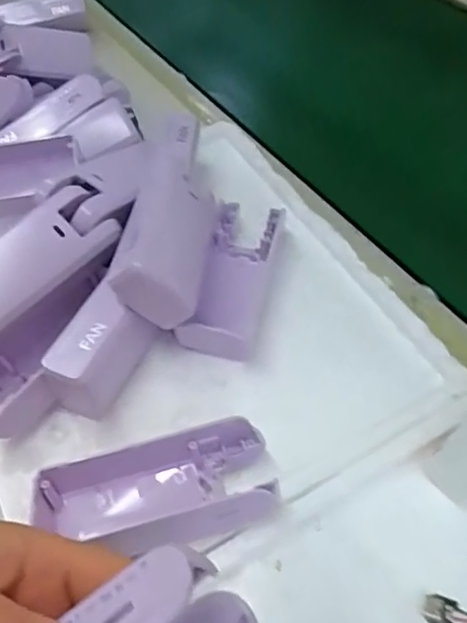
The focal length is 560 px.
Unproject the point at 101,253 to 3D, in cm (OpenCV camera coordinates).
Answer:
(-7.4, -3.3, 31.0)

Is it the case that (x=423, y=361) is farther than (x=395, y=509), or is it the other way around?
(x=423, y=361)

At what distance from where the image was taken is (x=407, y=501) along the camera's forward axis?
268 mm

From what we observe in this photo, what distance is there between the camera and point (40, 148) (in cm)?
38.2

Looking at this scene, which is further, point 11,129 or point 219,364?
point 11,129

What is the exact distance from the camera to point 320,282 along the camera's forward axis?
35.2cm

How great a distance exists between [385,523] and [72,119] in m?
0.344

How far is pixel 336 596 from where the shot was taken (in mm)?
249

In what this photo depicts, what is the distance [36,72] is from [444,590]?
1.577ft

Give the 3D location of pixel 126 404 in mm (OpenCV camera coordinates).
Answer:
(-59, 51, 308)

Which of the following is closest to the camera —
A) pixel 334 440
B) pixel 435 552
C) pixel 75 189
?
pixel 435 552

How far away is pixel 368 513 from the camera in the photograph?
0.264 meters

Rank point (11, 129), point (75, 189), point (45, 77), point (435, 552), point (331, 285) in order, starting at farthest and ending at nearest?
point (45, 77)
point (11, 129)
point (331, 285)
point (75, 189)
point (435, 552)

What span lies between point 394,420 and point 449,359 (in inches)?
1.95

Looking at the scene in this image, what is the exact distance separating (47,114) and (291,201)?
190mm

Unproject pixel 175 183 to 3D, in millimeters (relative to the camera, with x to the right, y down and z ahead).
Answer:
(-35, -77, 335)

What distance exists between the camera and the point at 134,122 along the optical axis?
43.9cm

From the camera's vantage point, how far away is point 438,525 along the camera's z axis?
0.262 meters

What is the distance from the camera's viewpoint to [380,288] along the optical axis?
0.341 m

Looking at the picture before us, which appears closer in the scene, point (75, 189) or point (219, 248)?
point (75, 189)

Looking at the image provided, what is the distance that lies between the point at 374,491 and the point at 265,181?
0.221 metres

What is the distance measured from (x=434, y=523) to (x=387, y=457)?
35 millimetres

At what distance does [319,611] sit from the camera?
247 millimetres
